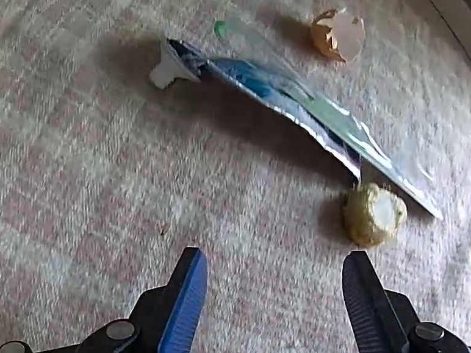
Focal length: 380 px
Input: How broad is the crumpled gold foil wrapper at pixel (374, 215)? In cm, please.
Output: It measures about 3.9 cm.
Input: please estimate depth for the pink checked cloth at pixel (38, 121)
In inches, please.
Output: Depth: 5.9 in.
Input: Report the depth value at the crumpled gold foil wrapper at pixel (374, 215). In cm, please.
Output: 21.6 cm or so.
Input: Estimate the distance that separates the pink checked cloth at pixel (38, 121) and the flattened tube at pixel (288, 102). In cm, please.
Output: Looks like 12.9 cm.
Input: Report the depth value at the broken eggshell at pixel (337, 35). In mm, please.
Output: Its depth is about 265 mm.
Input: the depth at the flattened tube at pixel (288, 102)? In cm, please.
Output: Close to 20.1 cm.
